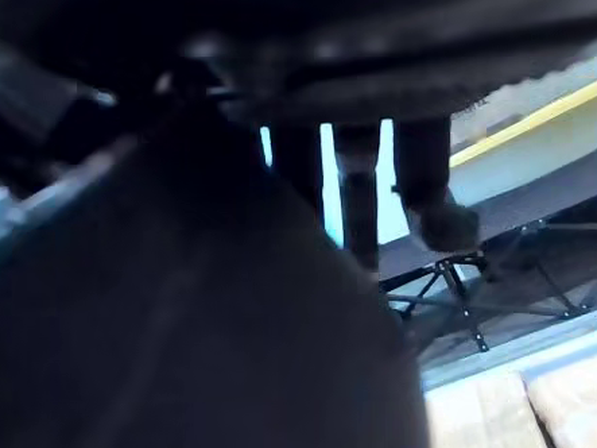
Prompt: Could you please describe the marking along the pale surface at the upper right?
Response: A yellow stripe runs diagonally along it.

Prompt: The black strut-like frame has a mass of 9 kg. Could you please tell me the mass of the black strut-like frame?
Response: The black strut-like frame has a mass of 9 kg.

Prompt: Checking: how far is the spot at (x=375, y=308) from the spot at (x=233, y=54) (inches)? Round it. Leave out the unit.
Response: 2

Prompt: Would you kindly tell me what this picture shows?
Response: It is a blurry close-up dominated by a large dark shape, with dark vertical parts against bright gaps, a black strut-like frame and a pale surface behind.

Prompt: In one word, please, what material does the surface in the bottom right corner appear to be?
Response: Wood

